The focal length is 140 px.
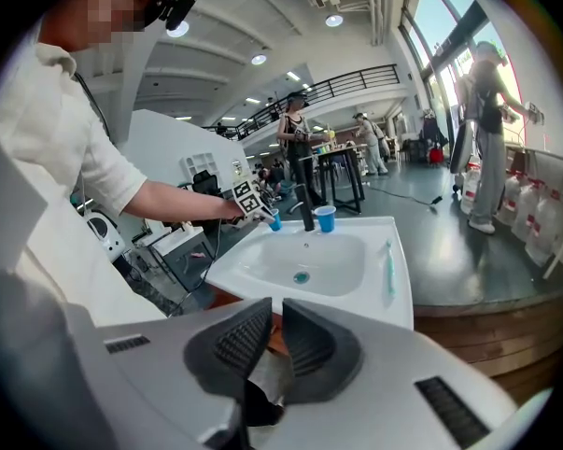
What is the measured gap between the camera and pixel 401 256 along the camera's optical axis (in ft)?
0.896

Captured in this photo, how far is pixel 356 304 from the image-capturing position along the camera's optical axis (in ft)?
0.731

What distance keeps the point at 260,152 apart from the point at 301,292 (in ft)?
20.149

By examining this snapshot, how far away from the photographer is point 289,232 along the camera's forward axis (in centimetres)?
57.3

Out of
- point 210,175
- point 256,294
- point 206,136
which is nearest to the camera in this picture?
point 256,294

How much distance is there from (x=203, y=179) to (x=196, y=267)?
5.879 feet

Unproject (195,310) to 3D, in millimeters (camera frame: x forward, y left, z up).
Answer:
(1251, 939, -931)

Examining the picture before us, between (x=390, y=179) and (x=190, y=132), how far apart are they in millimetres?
5097

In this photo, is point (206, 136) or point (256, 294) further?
point (206, 136)

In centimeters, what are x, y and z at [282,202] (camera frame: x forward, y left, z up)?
(298.5, -2.1, 48.9)

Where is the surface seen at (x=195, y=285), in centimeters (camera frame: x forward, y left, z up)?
(104.7, 74.2, -51.8)

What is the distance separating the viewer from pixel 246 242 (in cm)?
61.0

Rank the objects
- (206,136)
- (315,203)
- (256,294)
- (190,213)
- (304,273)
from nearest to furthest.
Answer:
(256,294)
(190,213)
(304,273)
(315,203)
(206,136)

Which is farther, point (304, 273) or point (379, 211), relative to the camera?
point (379, 211)

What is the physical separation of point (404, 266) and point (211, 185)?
9.019 feet

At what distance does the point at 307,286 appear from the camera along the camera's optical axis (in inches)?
17.08

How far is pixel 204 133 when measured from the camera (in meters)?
3.564

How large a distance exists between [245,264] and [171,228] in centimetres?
207.6

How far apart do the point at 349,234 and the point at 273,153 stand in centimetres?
592.9

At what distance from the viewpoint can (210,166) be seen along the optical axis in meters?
3.703

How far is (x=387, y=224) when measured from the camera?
0.401 m

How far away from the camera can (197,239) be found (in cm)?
108.4

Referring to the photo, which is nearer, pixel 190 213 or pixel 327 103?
pixel 190 213
